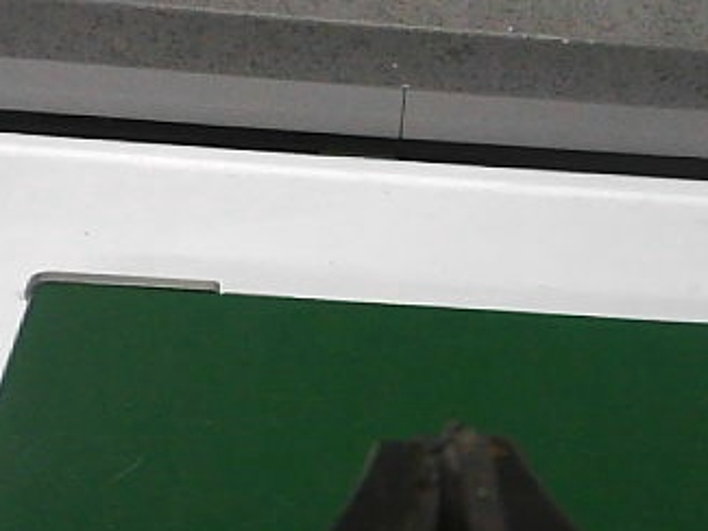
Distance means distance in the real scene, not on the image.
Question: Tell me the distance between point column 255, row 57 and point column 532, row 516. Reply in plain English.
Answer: The distance is about 489 mm.

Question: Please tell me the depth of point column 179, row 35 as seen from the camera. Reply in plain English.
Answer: That's 558 mm.

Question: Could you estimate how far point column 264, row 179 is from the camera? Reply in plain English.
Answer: The depth is 602 mm.

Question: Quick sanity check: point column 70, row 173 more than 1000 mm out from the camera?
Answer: no

